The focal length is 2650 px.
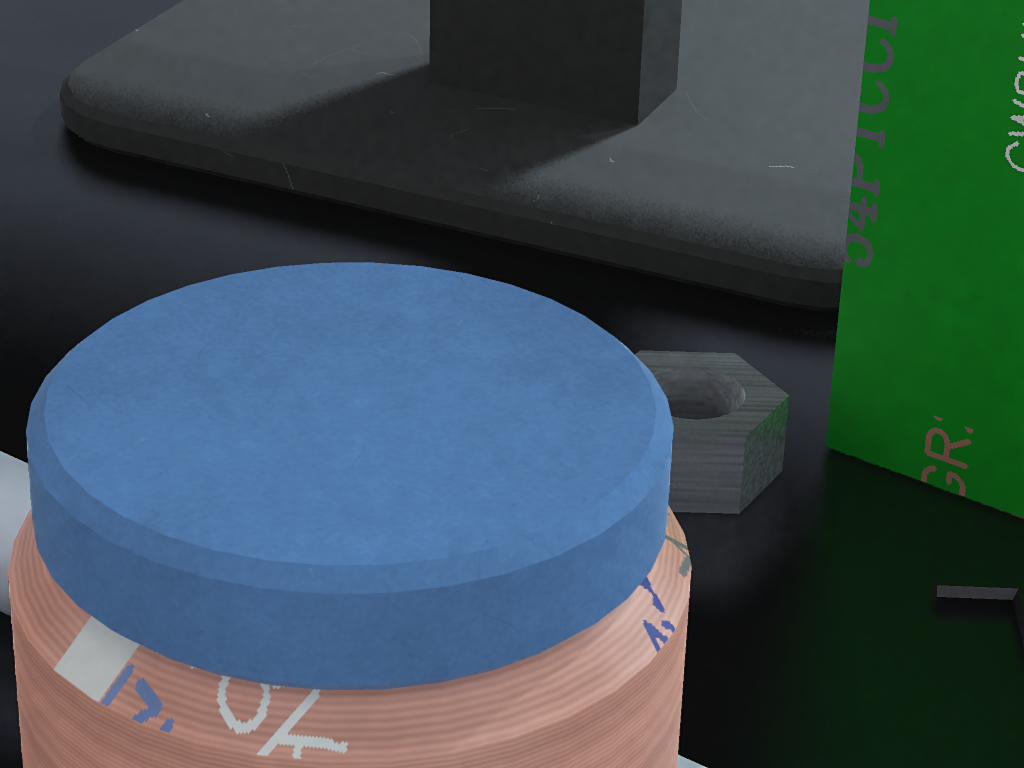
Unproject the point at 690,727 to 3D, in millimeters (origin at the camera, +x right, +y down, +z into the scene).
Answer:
(29, 57, 438)

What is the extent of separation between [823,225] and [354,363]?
0.990 ft

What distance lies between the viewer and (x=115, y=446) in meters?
0.28

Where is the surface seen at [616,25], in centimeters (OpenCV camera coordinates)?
(2.4, -8.4, 61.9)

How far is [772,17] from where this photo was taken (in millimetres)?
692

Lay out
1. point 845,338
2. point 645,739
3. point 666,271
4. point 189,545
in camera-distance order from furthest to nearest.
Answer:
point 666,271, point 845,338, point 645,739, point 189,545

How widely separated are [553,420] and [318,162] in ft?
1.08

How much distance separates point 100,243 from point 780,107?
0.17 metres

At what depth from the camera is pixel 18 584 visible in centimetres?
29.0

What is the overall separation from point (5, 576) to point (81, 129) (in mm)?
210

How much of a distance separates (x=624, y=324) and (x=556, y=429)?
0.28 metres

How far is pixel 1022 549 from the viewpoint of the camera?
489 mm

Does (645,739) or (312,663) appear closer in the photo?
(312,663)

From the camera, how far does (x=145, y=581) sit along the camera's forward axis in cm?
26.5

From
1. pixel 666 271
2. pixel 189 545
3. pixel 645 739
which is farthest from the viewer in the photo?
pixel 666 271

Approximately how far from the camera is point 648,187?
598 millimetres

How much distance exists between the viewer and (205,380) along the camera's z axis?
292 millimetres

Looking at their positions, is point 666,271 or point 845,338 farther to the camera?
point 666,271

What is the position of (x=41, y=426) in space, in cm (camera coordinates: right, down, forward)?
(-5.0, 0.5, 28.3)

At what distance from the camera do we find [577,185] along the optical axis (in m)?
0.60

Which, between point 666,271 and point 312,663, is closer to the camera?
point 312,663

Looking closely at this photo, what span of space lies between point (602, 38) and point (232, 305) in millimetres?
327

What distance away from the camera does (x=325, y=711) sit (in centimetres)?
26.7
